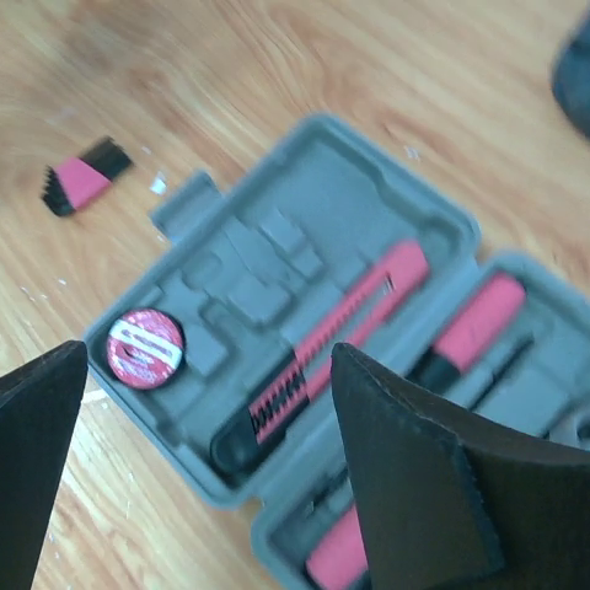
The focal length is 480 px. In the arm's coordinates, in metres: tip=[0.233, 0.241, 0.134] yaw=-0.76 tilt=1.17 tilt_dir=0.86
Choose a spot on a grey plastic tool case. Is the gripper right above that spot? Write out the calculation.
Grey plastic tool case: at (262, 258)
Going straight down, the gripper lands at: (239, 390)
Error right in the image ≈ 0.014 m
Error up in the image ≈ 0.074 m
Image right, in the arm's axes = (cos(yaw), sin(yaw)) = (cos(-0.76), sin(-0.76)) = (0.725, -0.689)
Image up, in the arm's axes = (-sin(yaw), cos(yaw)) = (0.689, 0.725)
Move = error right * image right + error up * image up = 0.014 * (0.725, -0.689) + 0.074 * (0.689, 0.725) = (0.061, 0.044) m
Goal = tip + move = (0.233, 0.241) + (0.061, 0.044) = (0.294, 0.285) m
Length of the move = sqrt(0.061^2 + 0.044^2) = 0.075 m
Lined up (within 0.02 m)? 0.075 >= 0.02, so no
